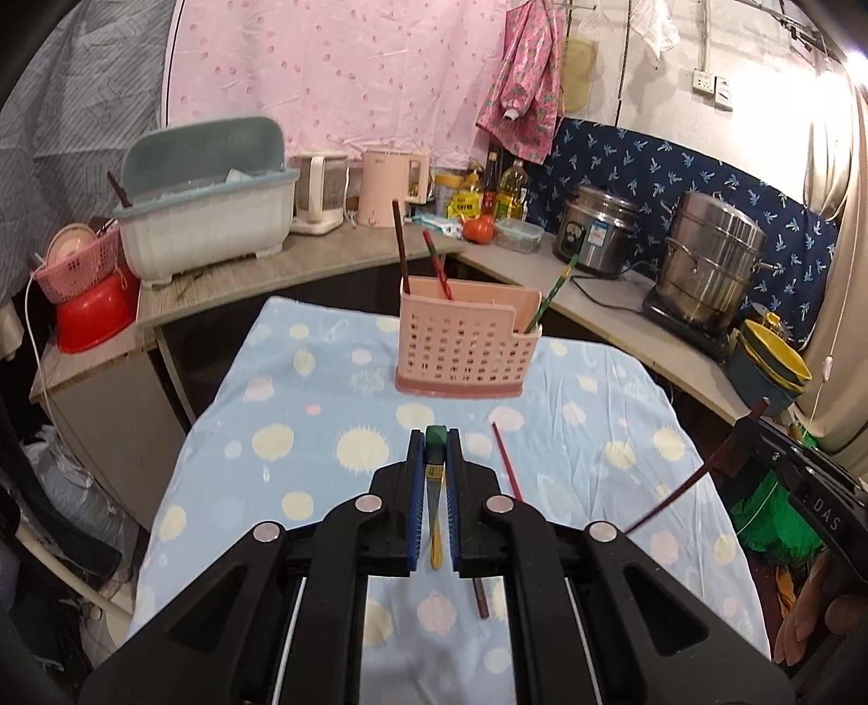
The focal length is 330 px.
Width across the pink utensil holder, please.
A. 363 mm
B. 180 mm

B.

the depth at the pink utensil holder?
A. 194 mm
B. 419 mm

B.

